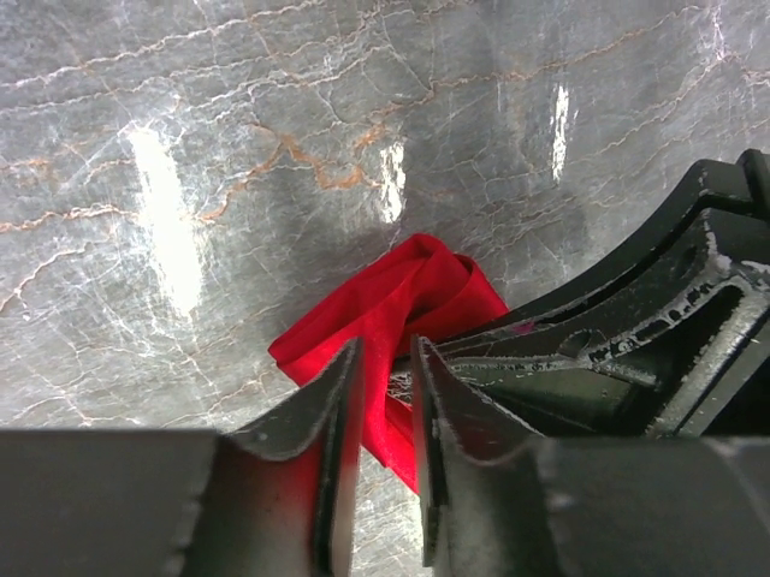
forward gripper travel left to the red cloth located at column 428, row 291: 22 millimeters
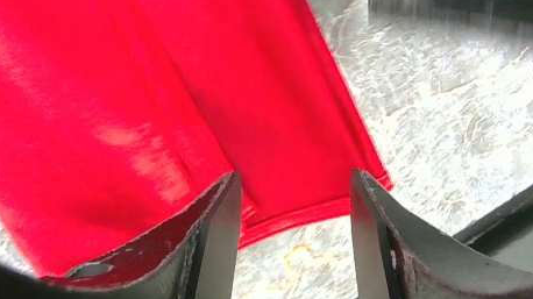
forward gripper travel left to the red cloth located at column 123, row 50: 62 millimeters
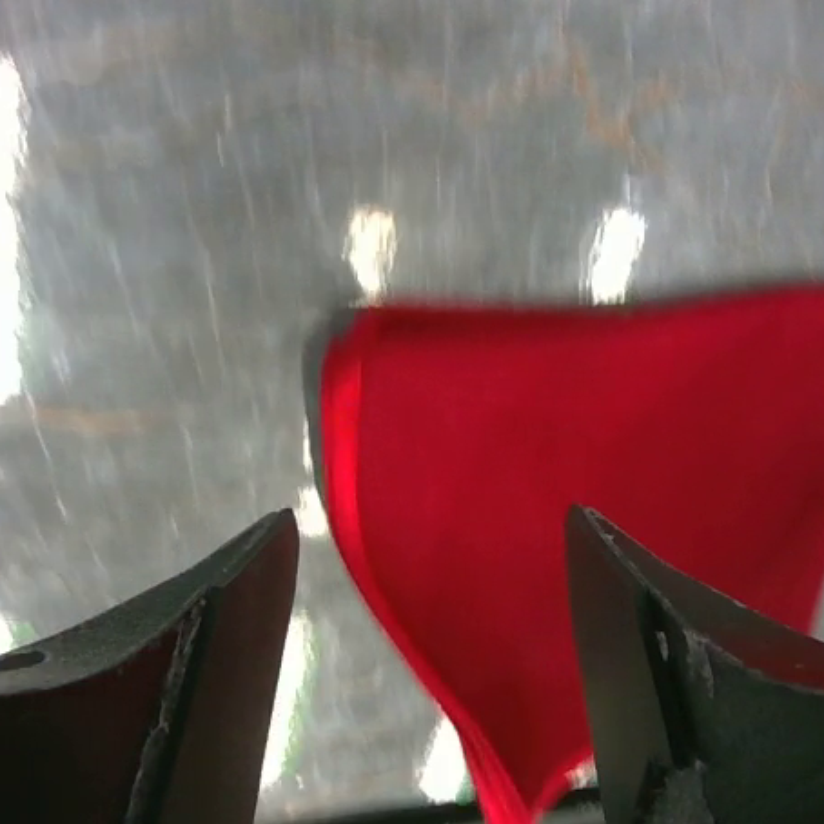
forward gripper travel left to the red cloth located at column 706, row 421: 102 millimeters
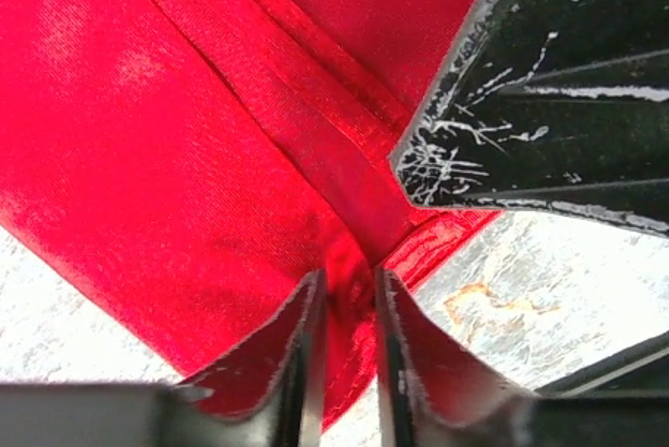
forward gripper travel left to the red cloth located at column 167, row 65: 39 millimeters
